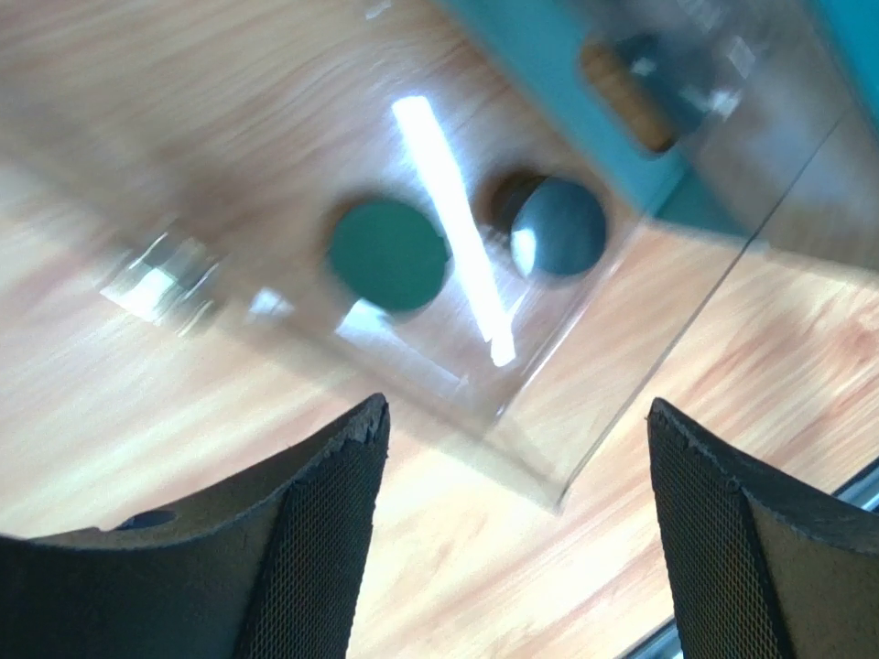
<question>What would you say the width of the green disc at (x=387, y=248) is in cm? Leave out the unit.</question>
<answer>5.0</answer>
